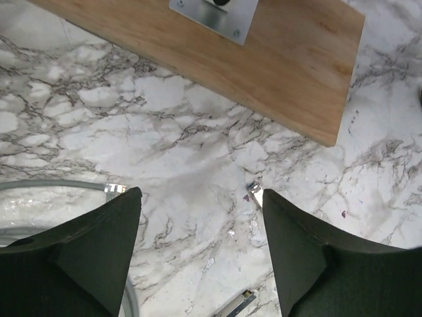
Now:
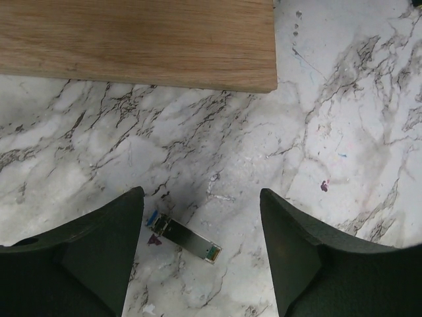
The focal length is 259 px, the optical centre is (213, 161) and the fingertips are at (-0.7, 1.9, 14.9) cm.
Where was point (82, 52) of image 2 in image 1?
[252, 94]
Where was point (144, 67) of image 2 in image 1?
[274, 110]
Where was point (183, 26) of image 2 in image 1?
[298, 98]
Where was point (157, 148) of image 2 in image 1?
[264, 152]
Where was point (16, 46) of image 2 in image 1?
[228, 83]
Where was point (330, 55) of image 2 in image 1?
[369, 140]
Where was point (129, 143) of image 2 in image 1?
[252, 144]
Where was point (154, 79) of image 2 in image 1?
[277, 118]
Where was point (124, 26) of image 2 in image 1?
[273, 89]
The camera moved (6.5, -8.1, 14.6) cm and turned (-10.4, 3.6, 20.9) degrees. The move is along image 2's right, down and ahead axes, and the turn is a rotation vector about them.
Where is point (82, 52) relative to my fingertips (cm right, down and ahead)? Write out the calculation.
In image 1: (252, 94)
Lens distortion: small
Corrected for the turn = (252, 94) rotated by (10.4, -3.6, -20.9) degrees = (201, 35)
Parallax in x = 201 - 82 = 119 px
Pixels from centre = 201 - 213 = -12 px
Depth = (focal length · move right - pixels from centre · move ahead) / parallax = (259 · 6.5 - (-12) · 14.6) / 119 = (1683.5 - (-175.2)) / 119 = 1858.7 / 119 = 15.6 cm
Right of the camera = (x - centre x) · depth / focal length = (82 - 213) · 15.6 / 259 = -7.9 cm
Down from the camera = (y - centre y) · depth / focal length = (52 - 161) · 15.6 / 259 = -6.6 cm
From the fingertips = (right, down, depth) - fingertips = (-7.9, -6.6, 15.6) - (-0.7, 1.9, 14.9) = (-7.2, -8.5, 0.7) cm
Is that point where the fingertips would close? no
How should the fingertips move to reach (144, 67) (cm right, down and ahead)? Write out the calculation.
In image 1: (274, 110)
Lens distortion: small
Corrected for the turn = (274, 110) rotated by (10.4, -3.6, -20.9) degrees = (229, 44)
Parallax in x = 229 - 144 = 85 px
Pixels from centre = 229 - 213 = 16 px
Depth = (focal length · move right - pixels from centre · move ahead) / parallax = (259 · 6.5 - 16 · 14.6) / 85 = (1683.5 - 233.6) / 85 = 1449.9 / 85 = 17.1 cm
Right of the camera = (x - centre x) · depth / focal length = (144 - 213) · 17.1 / 259 = -4.6 cm
Down from the camera = (y - centre y) · depth / focal length = (67 - 161) · 17.1 / 259 = -6.2 cm
From the fingertips = (right, down, depth) - fingertips = (-4.6, -6.2, 17.1) - (-0.7, 1.9, 14.9) = (-3.9, -8.1, 2.2) cm
Is that point where the fingertips would close? no
